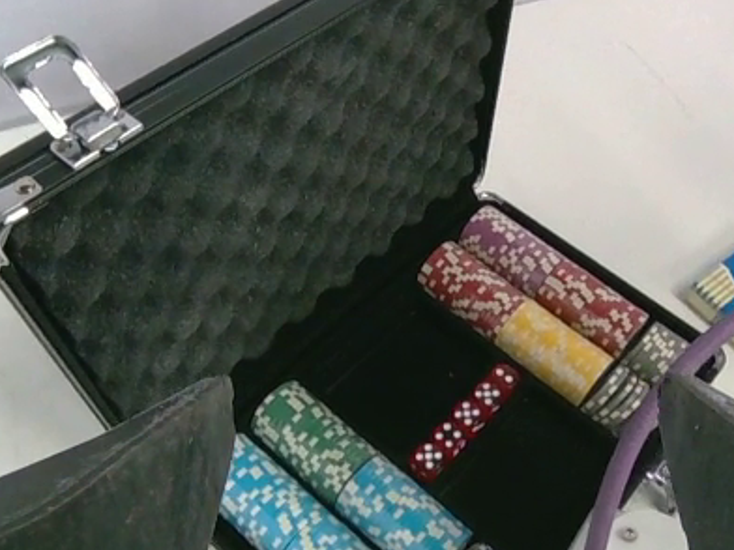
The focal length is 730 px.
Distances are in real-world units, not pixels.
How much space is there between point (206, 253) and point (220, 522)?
0.494 feet

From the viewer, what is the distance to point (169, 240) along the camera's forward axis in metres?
0.330

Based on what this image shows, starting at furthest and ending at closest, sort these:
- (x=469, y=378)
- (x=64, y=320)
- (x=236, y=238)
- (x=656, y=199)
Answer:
1. (x=656, y=199)
2. (x=469, y=378)
3. (x=236, y=238)
4. (x=64, y=320)

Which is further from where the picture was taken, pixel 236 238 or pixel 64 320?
pixel 236 238

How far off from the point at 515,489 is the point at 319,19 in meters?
0.283

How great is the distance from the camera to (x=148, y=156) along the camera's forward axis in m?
0.290

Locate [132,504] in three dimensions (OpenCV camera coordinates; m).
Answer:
(-0.033, 0.032, 0.106)

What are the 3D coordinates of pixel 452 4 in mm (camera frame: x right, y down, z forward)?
(46, -142, 388)

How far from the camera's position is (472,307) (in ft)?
1.527

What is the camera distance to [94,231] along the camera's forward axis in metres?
0.293

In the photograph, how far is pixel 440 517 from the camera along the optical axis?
15.02 inches

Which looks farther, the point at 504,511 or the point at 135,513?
the point at 504,511

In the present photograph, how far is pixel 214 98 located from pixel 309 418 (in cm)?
19.5

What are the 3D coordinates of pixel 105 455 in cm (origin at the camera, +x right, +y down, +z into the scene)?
(-3.6, 2.5, 10.6)

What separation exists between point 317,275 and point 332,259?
0.014m

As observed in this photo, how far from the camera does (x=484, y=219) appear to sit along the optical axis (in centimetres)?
49.8

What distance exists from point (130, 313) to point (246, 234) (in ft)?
0.219

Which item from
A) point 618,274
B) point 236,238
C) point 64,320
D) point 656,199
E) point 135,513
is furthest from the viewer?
point 656,199

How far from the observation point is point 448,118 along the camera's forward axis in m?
0.459

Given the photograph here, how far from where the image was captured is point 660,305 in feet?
1.548

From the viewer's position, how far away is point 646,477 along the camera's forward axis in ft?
1.325

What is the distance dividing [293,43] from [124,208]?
0.093m

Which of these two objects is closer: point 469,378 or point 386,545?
point 386,545
